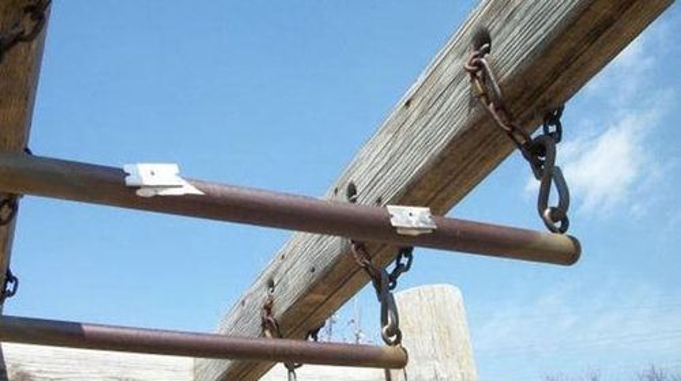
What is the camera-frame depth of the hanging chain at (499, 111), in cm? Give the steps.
Opposite edges: (473, 33), (569, 208)
True size parallel to the image plane ≈ 29.7 cm
Size in the image = √((569 - 473)² + (208 - 33)²) = 200 px
Focal length ≈ 860 px
Depth = focal length × true size / size in the image = 860 × 29.7 / 200 = 127.7 cm
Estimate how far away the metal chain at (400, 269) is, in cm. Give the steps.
Opposite edges: (410, 246), (391, 290)
True size parallel to the image plane ≈ 8.6 cm
Size in the image = √((410 - 391)² + (290 - 246)²) = 48 px
Depth = focal length × true size / size in the image = 860 × 8.6 / 48 = 154.1 cm
